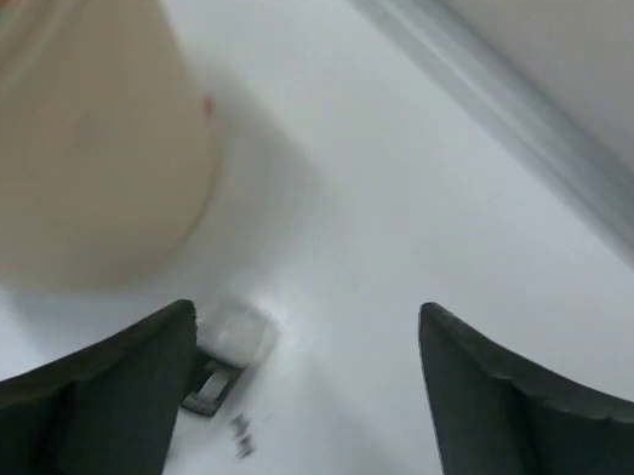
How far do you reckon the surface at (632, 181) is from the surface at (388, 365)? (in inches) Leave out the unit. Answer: 9.4
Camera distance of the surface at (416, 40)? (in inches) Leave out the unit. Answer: 15.9
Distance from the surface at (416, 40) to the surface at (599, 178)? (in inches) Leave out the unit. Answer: 7.3
